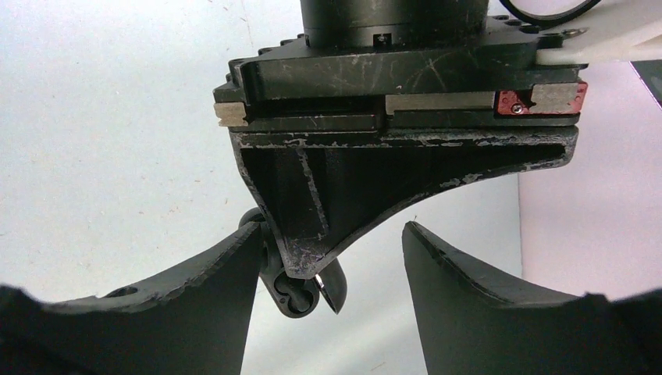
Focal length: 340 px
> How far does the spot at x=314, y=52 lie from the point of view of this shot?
Looks like 9.0 cm.
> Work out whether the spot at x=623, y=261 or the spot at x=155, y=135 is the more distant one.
The spot at x=623, y=261 is the more distant one.
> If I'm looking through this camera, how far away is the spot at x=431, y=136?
About 9.2 cm from the camera.
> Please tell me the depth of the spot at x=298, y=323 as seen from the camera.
43.4 cm from the camera.
